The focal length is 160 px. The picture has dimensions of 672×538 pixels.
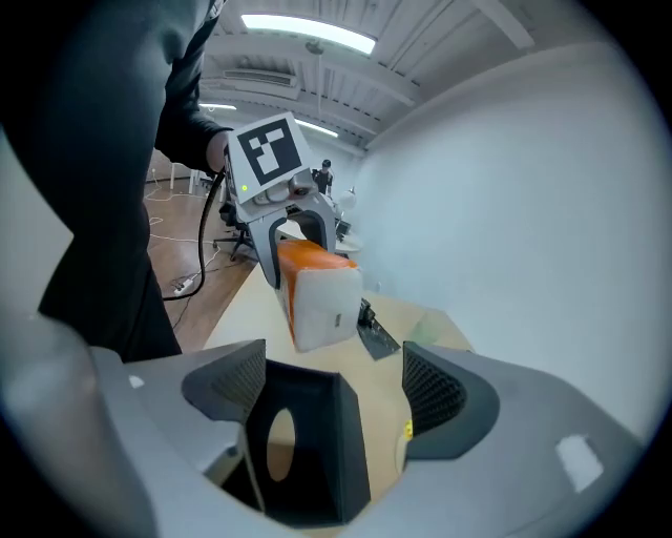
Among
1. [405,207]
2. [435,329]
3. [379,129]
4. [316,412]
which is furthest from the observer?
[379,129]

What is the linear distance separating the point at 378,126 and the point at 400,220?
262.5cm

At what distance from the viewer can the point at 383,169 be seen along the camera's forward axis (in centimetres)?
216.1

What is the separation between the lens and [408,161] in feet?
5.05

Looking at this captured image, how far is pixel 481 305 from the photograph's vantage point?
613 millimetres

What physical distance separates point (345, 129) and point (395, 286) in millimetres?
4144

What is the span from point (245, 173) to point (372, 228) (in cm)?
212.1

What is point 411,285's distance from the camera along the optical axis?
116.7 centimetres

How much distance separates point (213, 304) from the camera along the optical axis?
3.466 ft

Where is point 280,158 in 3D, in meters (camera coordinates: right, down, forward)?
(-0.053, -0.104, 0.130)

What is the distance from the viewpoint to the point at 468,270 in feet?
2.40

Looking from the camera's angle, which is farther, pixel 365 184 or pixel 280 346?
pixel 365 184

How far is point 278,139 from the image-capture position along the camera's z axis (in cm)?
12.0

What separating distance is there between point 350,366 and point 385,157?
2.83 metres

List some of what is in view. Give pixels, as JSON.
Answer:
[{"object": "black box", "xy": [306, 452]}, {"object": "orange tissue pack", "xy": [316, 290]}]

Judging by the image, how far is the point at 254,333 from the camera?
31.9 centimetres

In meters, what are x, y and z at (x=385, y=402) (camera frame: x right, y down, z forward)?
(0.109, 0.301, 0.278)

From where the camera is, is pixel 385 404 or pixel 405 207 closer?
pixel 385 404
